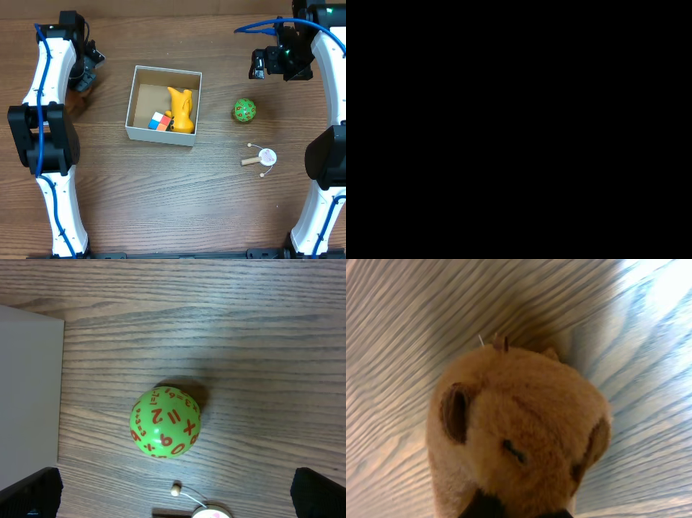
The green number ball near (166, 421) lies roughly 4in from the fingertips.
